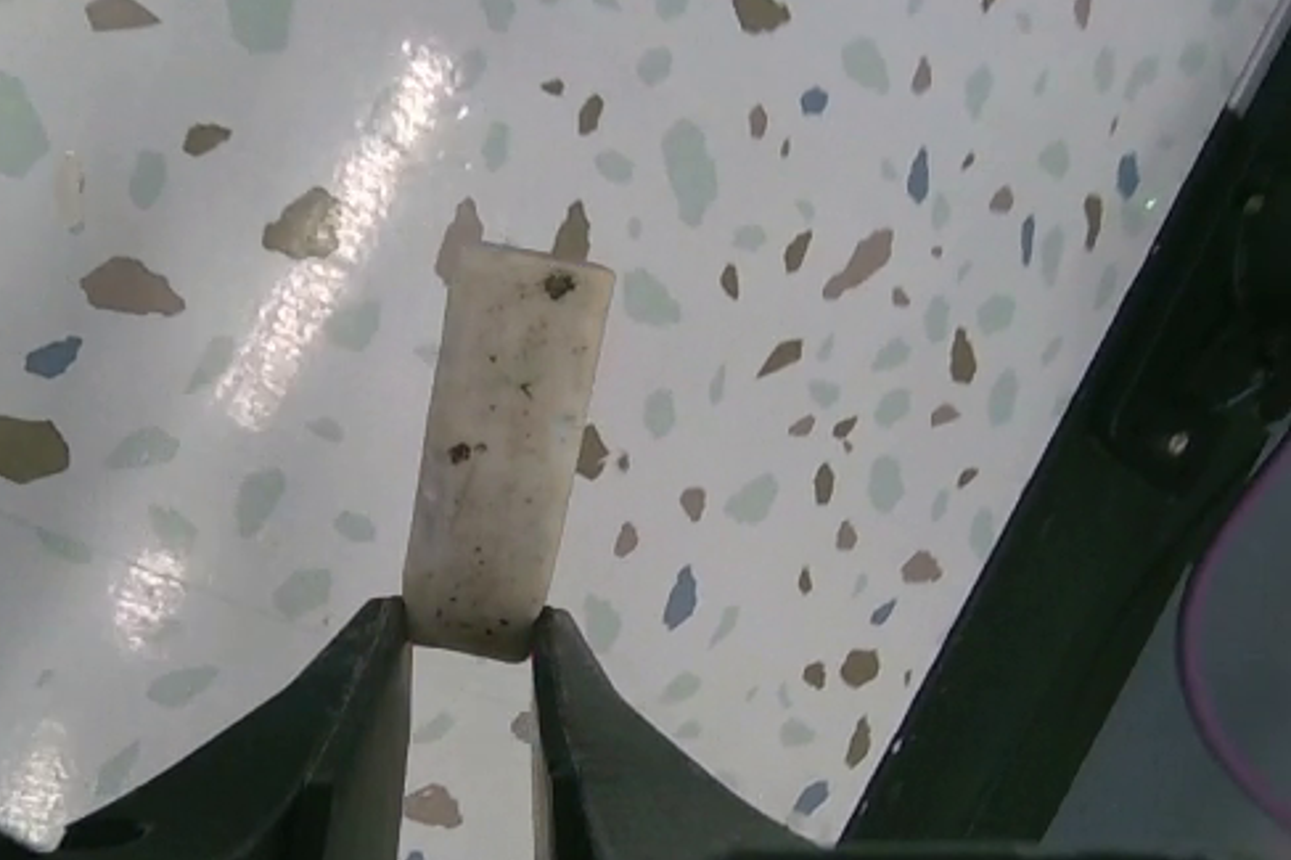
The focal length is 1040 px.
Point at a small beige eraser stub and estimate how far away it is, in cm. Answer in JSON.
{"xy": [503, 445], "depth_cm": 13.3}
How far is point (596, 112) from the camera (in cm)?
26.1
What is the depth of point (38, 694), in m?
0.23
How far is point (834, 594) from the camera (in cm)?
34.4
